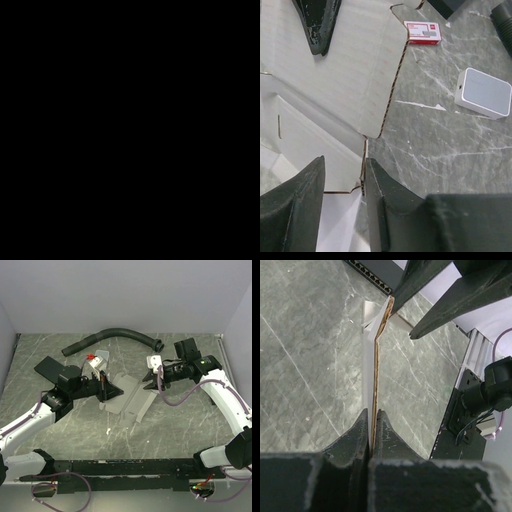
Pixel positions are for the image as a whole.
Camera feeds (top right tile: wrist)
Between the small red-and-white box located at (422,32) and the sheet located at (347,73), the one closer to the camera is the sheet.
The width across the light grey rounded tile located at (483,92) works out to 2.9 inches.
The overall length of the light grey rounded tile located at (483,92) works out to 4.3 inches.
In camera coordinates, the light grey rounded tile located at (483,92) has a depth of 17.6 inches.
